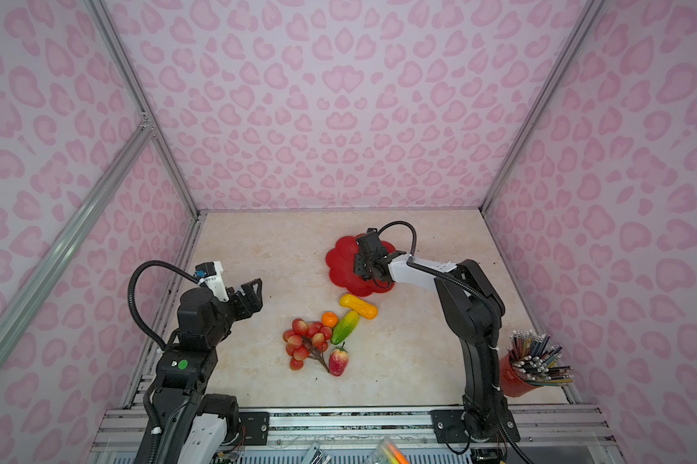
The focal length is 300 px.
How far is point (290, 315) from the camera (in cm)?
94.8
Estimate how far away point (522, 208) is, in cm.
105.1
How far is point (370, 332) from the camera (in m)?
0.91
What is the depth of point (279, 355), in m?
0.87
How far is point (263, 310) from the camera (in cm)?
96.3
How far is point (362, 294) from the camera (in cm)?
94.2
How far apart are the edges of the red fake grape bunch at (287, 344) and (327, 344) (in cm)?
11.5
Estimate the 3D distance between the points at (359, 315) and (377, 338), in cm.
8.6
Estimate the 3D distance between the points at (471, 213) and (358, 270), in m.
0.61
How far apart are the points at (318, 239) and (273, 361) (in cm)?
46.2
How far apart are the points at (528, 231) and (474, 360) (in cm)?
64.4
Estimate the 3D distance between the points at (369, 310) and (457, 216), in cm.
59.0
